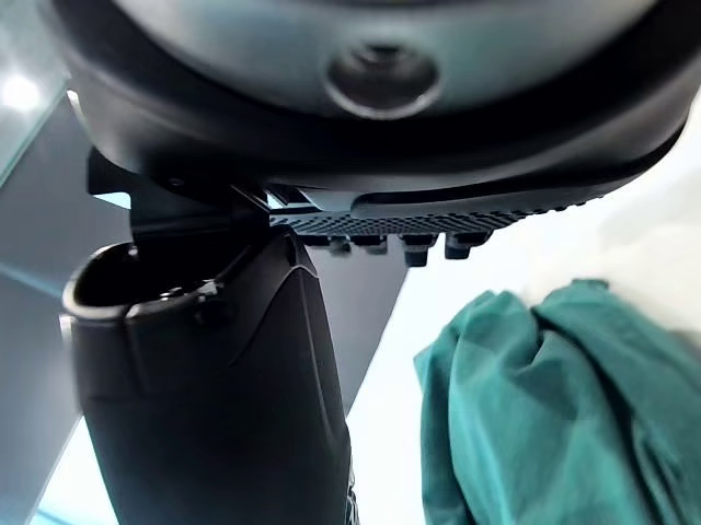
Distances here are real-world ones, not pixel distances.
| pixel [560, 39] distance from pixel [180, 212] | 7 centimetres |
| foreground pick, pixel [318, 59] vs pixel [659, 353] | pixel [318, 59] |
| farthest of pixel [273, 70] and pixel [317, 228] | pixel [317, 228] |
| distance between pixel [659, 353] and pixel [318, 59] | 14 centimetres |
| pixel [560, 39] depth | 4 centimetres |
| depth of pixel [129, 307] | 5 centimetres |
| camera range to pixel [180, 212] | 6 centimetres |
